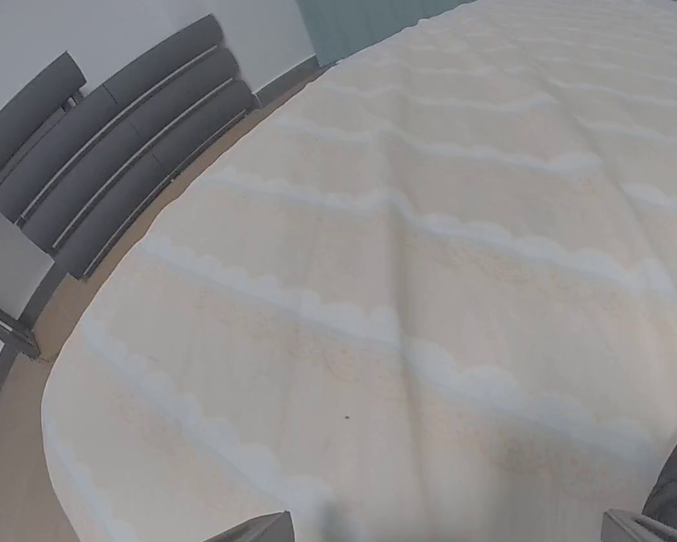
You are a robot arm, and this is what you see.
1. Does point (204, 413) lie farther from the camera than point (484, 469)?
yes
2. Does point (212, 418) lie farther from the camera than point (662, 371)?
yes
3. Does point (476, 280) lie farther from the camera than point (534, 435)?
yes
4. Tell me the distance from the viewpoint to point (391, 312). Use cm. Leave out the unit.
14.9
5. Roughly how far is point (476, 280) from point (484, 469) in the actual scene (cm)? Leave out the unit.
8.5
